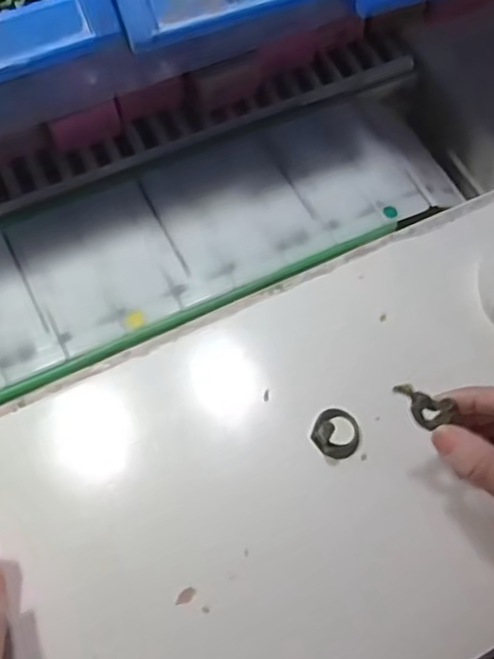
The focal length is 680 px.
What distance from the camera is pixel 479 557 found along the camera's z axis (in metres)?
0.374

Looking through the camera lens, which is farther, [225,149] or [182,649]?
[225,149]

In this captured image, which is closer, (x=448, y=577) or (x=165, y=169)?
(x=448, y=577)

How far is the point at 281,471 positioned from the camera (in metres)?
0.399

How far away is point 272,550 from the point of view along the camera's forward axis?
1.244ft

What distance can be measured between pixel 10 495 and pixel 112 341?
0.352 ft

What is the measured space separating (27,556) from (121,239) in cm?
21.0

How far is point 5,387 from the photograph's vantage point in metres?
0.424

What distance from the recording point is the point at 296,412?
41.7cm

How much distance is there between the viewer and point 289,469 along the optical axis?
40.0cm

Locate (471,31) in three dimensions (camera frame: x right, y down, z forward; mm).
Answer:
(185, -242, 558)

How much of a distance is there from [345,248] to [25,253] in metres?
0.212

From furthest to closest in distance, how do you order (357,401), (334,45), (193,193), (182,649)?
(334,45)
(193,193)
(357,401)
(182,649)

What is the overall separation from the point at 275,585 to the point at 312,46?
405mm

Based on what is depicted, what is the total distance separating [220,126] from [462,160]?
189mm

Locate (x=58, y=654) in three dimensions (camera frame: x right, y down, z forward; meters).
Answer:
(-0.098, 0.172, 0.360)

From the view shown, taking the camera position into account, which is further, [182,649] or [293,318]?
[293,318]

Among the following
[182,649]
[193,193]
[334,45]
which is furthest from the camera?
[334,45]

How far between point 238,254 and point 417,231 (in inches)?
5.06

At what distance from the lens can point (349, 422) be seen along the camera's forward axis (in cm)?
41.1

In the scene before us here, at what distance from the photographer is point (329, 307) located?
17.72 inches

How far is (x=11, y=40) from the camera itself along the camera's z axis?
1.194 feet

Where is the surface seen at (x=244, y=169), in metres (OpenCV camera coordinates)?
(0.000, -0.113, 0.495)
